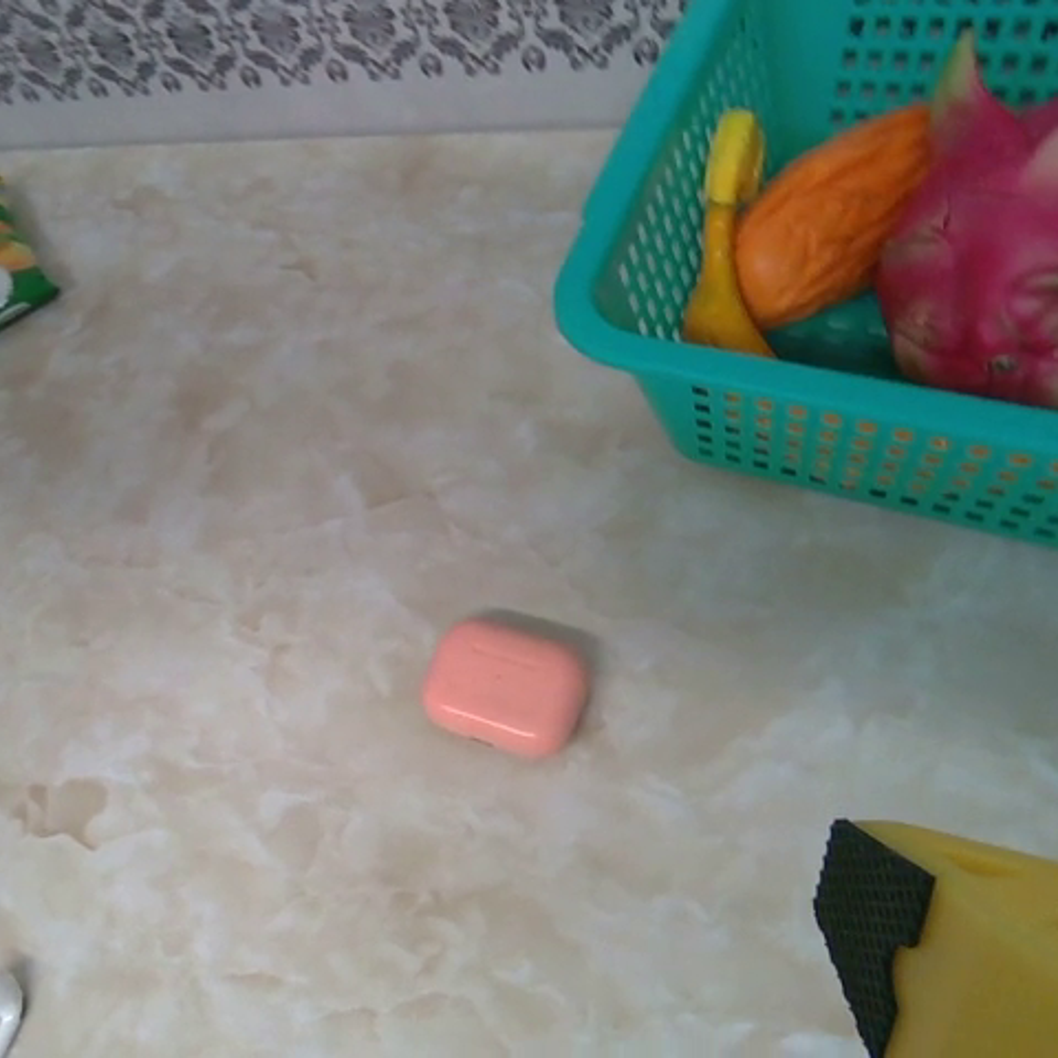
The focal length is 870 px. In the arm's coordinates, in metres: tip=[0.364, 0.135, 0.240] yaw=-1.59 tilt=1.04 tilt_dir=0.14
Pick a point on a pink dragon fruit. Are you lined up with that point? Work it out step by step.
Pink dragon fruit: at (1019, 241)
Going straight down, the gripper lands at: (591, 1013)
Gap right in the image: about 0.169 m
Gap up in the image: about 0.204 m
Image right, in the arm's axes = (cos(yaw), sin(yaw)) = (cos(-1.59), sin(-1.59)) = (-0.019, -1.000)
Image up, in the arm's axes = (-sin(yaw), cos(yaw)) = (1.000, -0.019)
Move = gap right * image right + gap up * image up = 0.169 * (-0.019, -1.000) + 0.204 * (1.000, -0.019) = (0.201, -0.173) m
New position = tip + move = (0.364, 0.135) + (0.201, -0.173) = (0.565, -0.038) m
Length of the move = sqrt(0.201^2 + (-0.173)^2) = 0.265 m
Lined up (within 0.02 m)? 0.265 >= 0.02, so no
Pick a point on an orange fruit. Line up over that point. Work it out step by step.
Orange fruit: at (832, 212)
Going straight down, the gripper lands at: (591, 1013)
Gap right in the image: about 0.134 m
Gap up in the image: about 0.270 m
Image right, in the arm's axes = (cos(yaw), sin(yaw)) = (cos(-1.59), sin(-1.59)) = (-0.019, -1.000)
Image up, in the arm's axes = (-sin(yaw), cos(yaw)) = (1.000, -0.019)
Move = gap right * image right + gap up * image up = 0.134 * (-0.019, -1.000) + 0.270 * (1.000, -0.019) = (0.267, -0.139) m
New position = tip + move = (0.364, 0.135) + (0.267, -0.139) = (0.631, -0.004) m
Length of the move = sqrt(0.267^2 + (-0.139)^2) = 0.301 m
Already lined up (within 0.02 m)? 0.301 >= 0.02, so no
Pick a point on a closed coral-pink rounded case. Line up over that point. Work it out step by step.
Closed coral-pink rounded case: at (508, 684)
Going straight down, the gripper lands at: (591, 1013)
Gap right in the image: about -0.015 m
Gap up in the image: about 0.106 m
Image right, in the arm's axes = (cos(yaw), sin(yaw)) = (cos(-1.59), sin(-1.59)) = (-0.019, -1.000)
Image up, in the arm's axes = (-sin(yaw), cos(yaw)) = (1.000, -0.019)
Move = gap right * image right + gap up * image up = -0.015 * (-0.019, -1.000) + 0.106 * (1.000, -0.019) = (0.106, 0.013) m
New position = tip + move = (0.364, 0.135) + (0.106, 0.013) = (0.470, 0.148) m
Length of the move = sqrt(0.106^2 + 0.013^2) = 0.107 m
Already lined up (within 0.02 m)? 0.107 >= 0.02, so no
